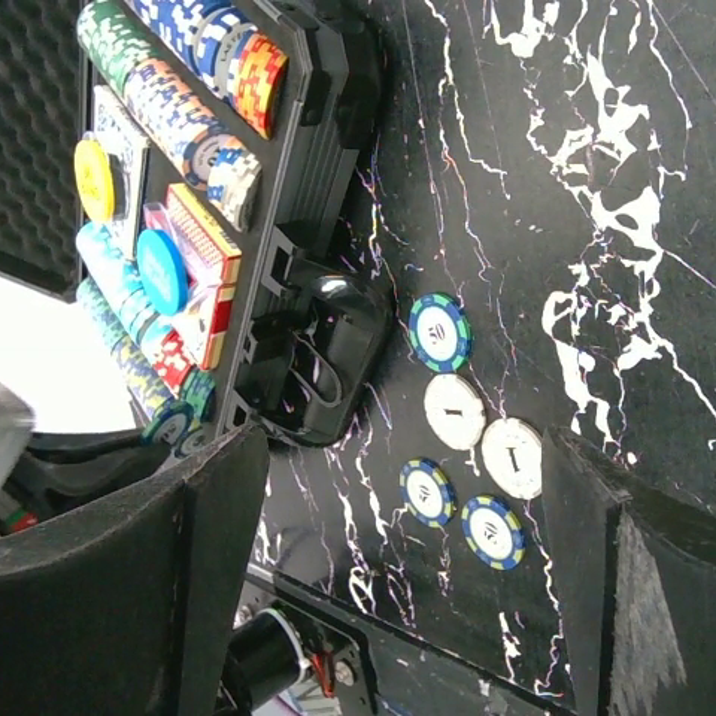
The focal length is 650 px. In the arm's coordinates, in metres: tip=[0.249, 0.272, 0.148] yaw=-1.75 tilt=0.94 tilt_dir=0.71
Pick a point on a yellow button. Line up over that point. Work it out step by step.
Yellow button: pixel (91, 164)
Going straight down, the gripper lands at: (673, 327)
Gap right in the image ≈ -0.344 m
Gap up in the image ≈ 0.051 m
Image right, in the arm's axes = (cos(yaw), sin(yaw)) = (cos(-1.75), sin(-1.75)) = (-0.178, -0.984)
Image up, in the arm's axes = (-sin(yaw), cos(yaw)) = (0.984, -0.178)
Move = gap right · image right + gap up · image up = -0.344 · (-0.178, -0.984) + 0.051 · (0.984, -0.178) = (0.111, 0.329) m
Goal = tip + move = (0.249, 0.272) + (0.111, 0.329) = (0.360, 0.601) m
Distance to move = √(0.111² + 0.329²) = 0.347 m
Lined up before the move (within 0.02 m)? 0.347 ≥ 0.02, so no
